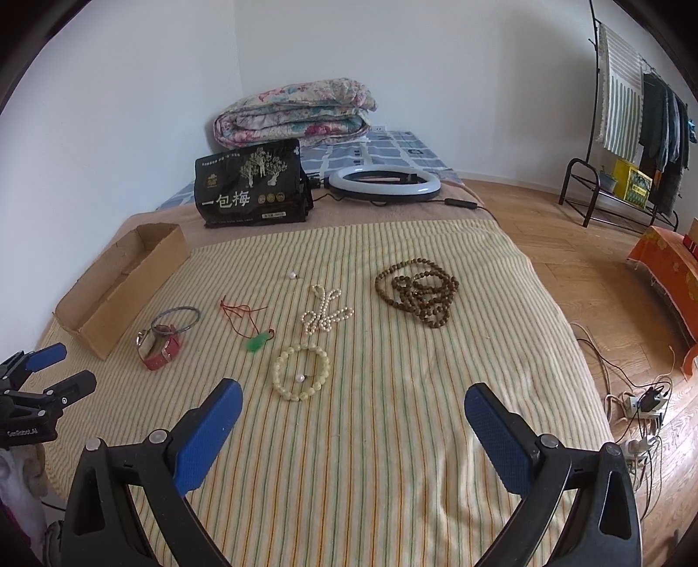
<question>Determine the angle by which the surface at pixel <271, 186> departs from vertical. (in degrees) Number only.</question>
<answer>27</answer>
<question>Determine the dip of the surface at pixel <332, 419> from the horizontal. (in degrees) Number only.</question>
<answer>0</answer>
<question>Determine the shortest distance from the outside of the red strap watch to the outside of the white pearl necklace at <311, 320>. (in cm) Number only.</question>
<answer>15.3</answer>
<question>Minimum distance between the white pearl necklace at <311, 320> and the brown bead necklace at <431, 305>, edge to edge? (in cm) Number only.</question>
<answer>4.0</answer>
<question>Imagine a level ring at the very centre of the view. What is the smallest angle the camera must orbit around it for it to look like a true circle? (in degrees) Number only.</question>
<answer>50</answer>
